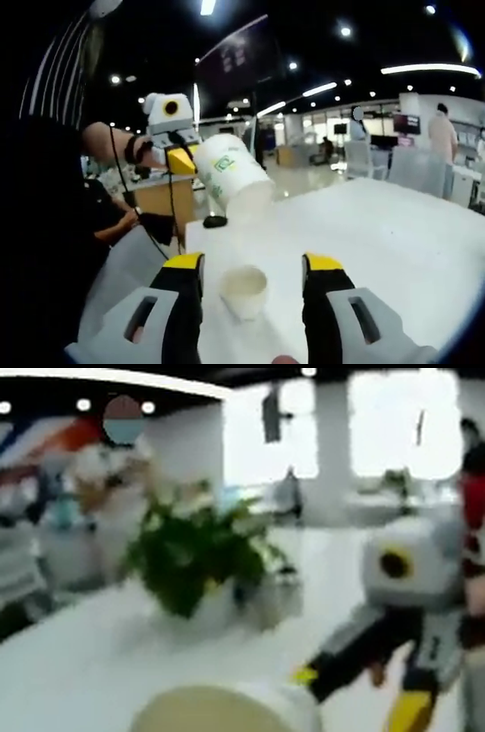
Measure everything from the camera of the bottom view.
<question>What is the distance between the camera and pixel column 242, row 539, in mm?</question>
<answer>840 mm</answer>
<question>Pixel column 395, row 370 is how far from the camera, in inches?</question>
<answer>189.9 in</answer>
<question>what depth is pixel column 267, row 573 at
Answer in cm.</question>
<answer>85.6 cm</answer>
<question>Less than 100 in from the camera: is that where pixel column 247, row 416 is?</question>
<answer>no</answer>
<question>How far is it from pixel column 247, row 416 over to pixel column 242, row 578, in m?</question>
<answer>5.572 m</answer>
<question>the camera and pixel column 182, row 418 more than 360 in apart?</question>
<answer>no</answer>
